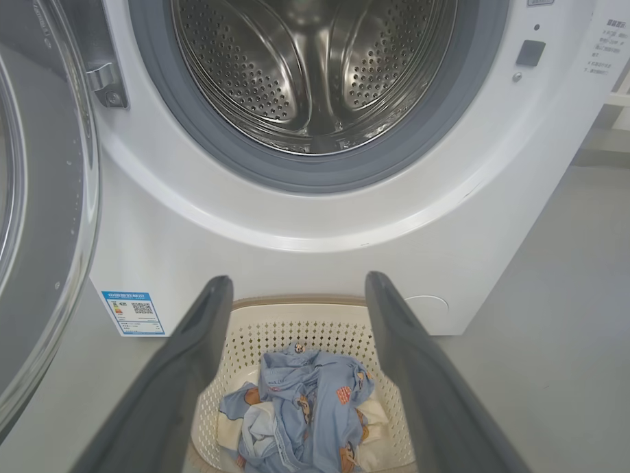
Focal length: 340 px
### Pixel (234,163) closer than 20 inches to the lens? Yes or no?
Yes.

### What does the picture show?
A gripper points toward a basket of blue and cream clothes in front of a white washing machine with its door open.

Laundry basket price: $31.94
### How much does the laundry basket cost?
The laundry basket costs $31.94.

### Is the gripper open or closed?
It is open.

